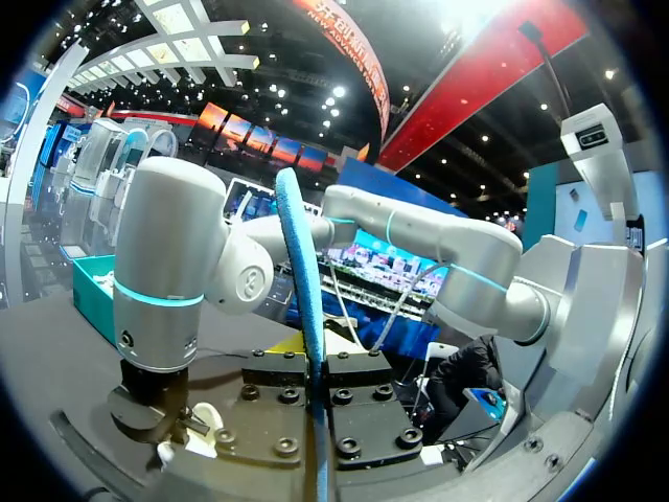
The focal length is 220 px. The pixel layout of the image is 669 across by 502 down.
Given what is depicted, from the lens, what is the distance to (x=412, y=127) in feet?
12.863

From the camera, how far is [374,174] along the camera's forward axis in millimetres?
2435

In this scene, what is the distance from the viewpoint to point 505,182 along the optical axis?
4.296 m

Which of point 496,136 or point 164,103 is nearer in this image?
point 496,136

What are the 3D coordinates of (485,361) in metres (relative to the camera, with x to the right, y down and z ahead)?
(0.929, 0.650, 0.926)

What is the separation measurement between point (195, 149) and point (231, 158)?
128.1cm

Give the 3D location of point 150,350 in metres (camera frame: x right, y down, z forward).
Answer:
(-0.149, 0.084, 0.127)

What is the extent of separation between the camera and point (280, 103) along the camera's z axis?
200.92 inches

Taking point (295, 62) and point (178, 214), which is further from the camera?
point (295, 62)

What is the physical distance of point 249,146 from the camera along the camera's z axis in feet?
18.766

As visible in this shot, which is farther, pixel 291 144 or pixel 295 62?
pixel 291 144

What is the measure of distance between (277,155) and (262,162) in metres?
0.469

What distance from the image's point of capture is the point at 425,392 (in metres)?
1.265

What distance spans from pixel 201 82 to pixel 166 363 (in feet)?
23.404

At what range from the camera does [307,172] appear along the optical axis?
19.460ft

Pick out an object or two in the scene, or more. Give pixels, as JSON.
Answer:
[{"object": "insole", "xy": [303, 272]}]

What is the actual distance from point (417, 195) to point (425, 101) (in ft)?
7.576

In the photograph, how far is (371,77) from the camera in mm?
3246
